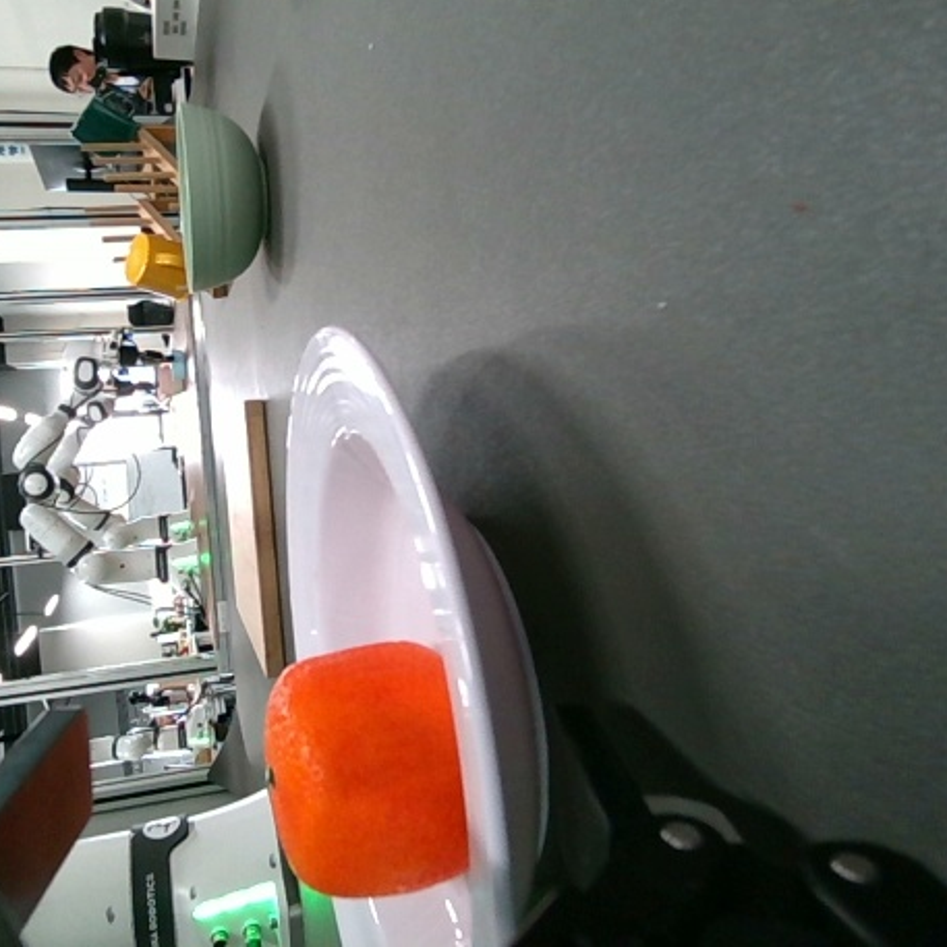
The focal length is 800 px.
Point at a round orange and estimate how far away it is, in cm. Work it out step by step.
Position in the image: (369, 769)
Endpoints: (349, 648), (381, 895)
Apparent size = sqrt((381 - 349)**2 + (895 - 648)**2) = 249 px
Physical size ~ 5.4 cm
Depth = focal length * physical size / apparent size = 800 * 5.4 / 249 = 17.3 cm
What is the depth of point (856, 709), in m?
0.102
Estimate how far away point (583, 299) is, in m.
0.159
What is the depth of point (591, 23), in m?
0.148
